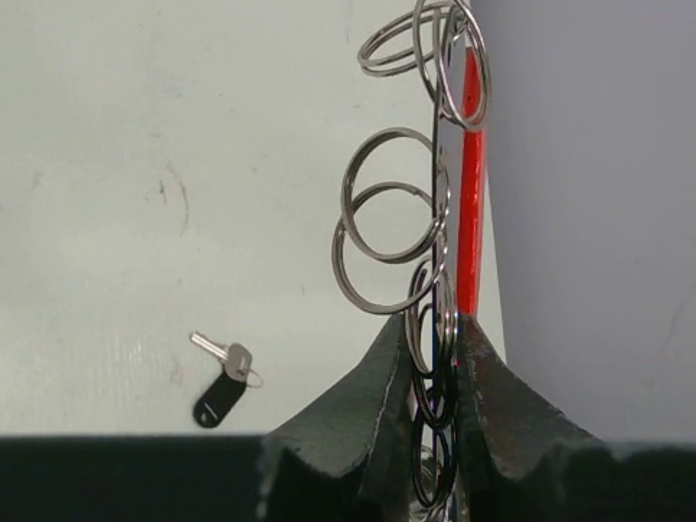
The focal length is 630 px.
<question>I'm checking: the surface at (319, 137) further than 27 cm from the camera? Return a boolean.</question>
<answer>True</answer>
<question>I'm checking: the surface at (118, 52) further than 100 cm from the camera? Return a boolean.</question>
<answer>False</answer>
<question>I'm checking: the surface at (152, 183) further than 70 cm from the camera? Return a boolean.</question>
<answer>False</answer>
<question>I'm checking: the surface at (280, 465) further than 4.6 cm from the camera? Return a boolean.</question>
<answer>False</answer>
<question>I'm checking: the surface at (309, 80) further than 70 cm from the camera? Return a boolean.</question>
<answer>False</answer>
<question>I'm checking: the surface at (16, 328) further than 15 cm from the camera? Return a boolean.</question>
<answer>True</answer>
